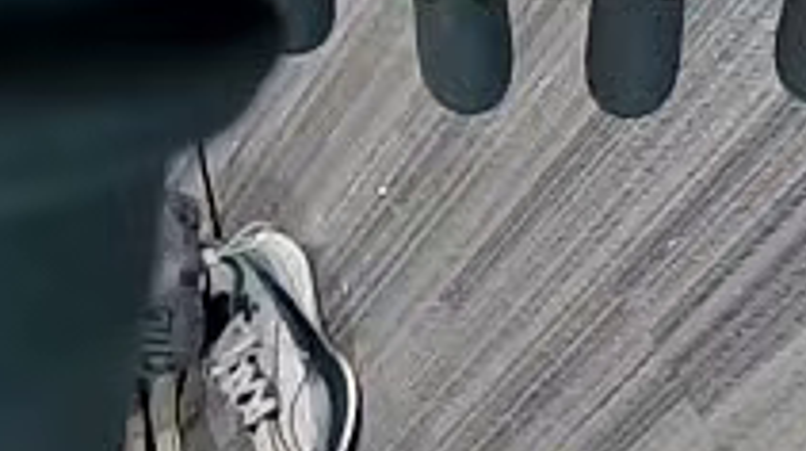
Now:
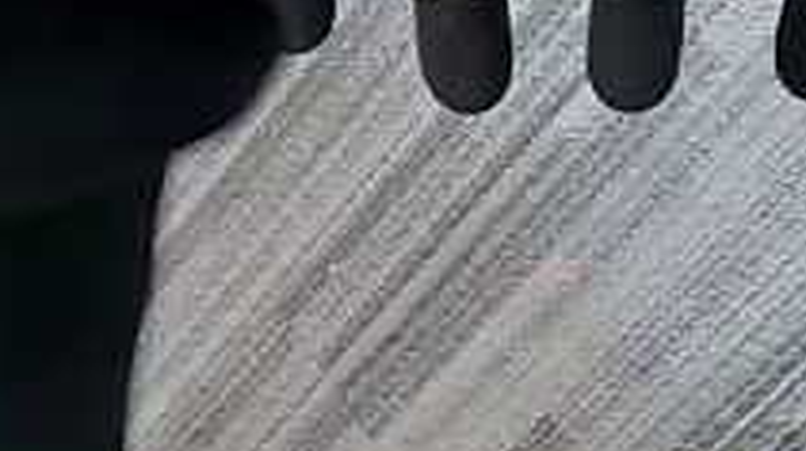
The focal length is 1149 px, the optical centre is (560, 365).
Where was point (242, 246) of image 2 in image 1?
[584, 218]
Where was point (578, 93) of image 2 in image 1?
out of view
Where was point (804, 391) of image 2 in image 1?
out of view
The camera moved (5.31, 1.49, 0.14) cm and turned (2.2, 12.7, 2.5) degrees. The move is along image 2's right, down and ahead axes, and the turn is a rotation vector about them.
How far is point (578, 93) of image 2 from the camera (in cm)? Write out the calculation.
Match in image 1: out of view, so can't triangulate
Depth by eye ≈ 71.4 cm
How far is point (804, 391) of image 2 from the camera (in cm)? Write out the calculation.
Match in image 1: out of view, so can't triangulate
Depth by eye ≈ 65.6 cm
